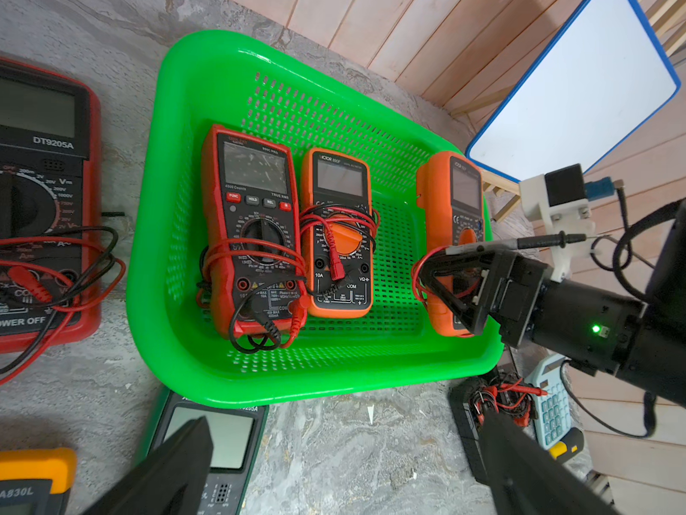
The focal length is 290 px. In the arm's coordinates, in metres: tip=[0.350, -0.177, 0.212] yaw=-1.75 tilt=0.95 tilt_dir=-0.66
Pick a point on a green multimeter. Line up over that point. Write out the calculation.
Green multimeter: at (237, 426)
Spot straight below the gripper: (254, 401)
Error right in the picture ≈ 0.009 m (as if seen from straight overhead; perspective puts the point's pixel left of the landing spot)
Error up in the picture ≈ -0.023 m
Picture right, in the arm's axes = (cos(yaw), sin(yaw)) = (cos(-1.75), sin(-1.75)) = (-0.178, -0.984)
Picture up, in the arm's axes = (-sin(yaw), cos(yaw)) = (0.984, -0.178)
Move = error right · picture right + error up · picture up = 0.009 · (-0.178, -0.984) + (-0.023) · (0.984, -0.178) = (-0.024, -0.005) m
Target = tip + move = (0.350, -0.177) + (-0.024, -0.005) = (0.326, -0.182) m
Length of the move = √((-0.024)² + (-0.005)²) = 0.025 m
Lined up before moving (within 0.02 m)? 0.025 ≥ 0.02, so no
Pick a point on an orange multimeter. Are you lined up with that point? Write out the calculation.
Orange multimeter: at (334, 192)
Spot straight below the gripper: (254, 401)
Error right in the picture ≈ 0.077 m
Error up in the picture ≈ 0.184 m
Picture right, in the arm's axes = (cos(yaw), sin(yaw)) = (cos(-1.75), sin(-1.75)) = (-0.178, -0.984)
Picture up, in the arm's axes = (-sin(yaw), cos(yaw)) = (0.984, -0.178)
Move = error right · picture right + error up · picture up = 0.077 · (-0.178, -0.984) + 0.184 · (0.984, -0.178) = (0.167, -0.109) m
Target = tip + move = (0.350, -0.177) + (0.167, -0.109) = (0.517, -0.286) m
Length of the move = √(0.167² + (-0.109)²) = 0.199 m
Lined up (within 0.02 m)? 0.199 ≥ 0.02, so no
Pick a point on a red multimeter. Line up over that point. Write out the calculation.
Red multimeter: at (248, 176)
Spot straight below the gripper: (254, 401)
Error right in the picture ≈ -0.013 m
Error up in the picture ≈ 0.164 m
Picture right, in the arm's axes = (cos(yaw), sin(yaw)) = (cos(-1.75), sin(-1.75)) = (-0.178, -0.984)
Picture up, in the arm's axes = (-sin(yaw), cos(yaw)) = (0.984, -0.178)
Move = error right · picture right + error up · picture up = -0.013 · (-0.178, -0.984) + 0.164 · (0.984, -0.178) = (0.164, -0.016) m
Target = tip + move = (0.350, -0.177) + (0.164, -0.016) = (0.514, -0.193) m
Length of the move = √(0.164² + (-0.016)²) = 0.165 m
Lined up before moving (within 0.02 m)? 0.165 ≥ 0.02, so no
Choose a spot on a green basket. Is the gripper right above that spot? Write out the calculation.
Green basket: at (228, 81)
Spot straight below the gripper: (254, 401)
Error right in the picture ≈ -0.042 m
Error up in the picture ≈ 0.226 m
Picture right, in the arm's axes = (cos(yaw), sin(yaw)) = (cos(-1.75), sin(-1.75)) = (-0.178, -0.984)
Picture up, in the arm's axes = (-sin(yaw), cos(yaw)) = (0.984, -0.178)
Move = error right · picture right + error up · picture up = -0.042 · (-0.178, -0.984) + 0.226 · (0.984, -0.178) = (0.230, 0.001) m
Target = tip + move = (0.350, -0.177) + (0.230, 0.001) = (0.580, -0.176) m
Length of the move = √(0.230² + 0.001²) = 0.230 m
Lined up (within 0.02 m)? 0.230 ≥ 0.02, so no
